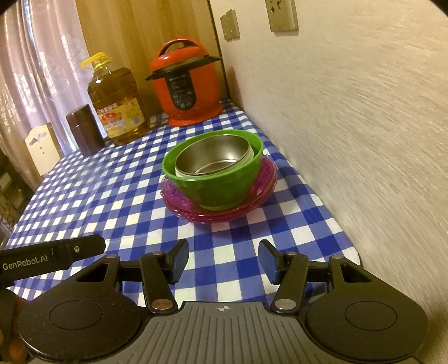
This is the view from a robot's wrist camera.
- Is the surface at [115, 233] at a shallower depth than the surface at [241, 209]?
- no
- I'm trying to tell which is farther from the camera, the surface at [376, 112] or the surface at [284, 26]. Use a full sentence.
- Of the surface at [376, 112] and the surface at [284, 26], the more distant from the viewpoint is the surface at [284, 26].
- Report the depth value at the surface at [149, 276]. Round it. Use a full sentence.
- From the viewpoint of this photo, the surface at [149, 276] is 7 cm away.
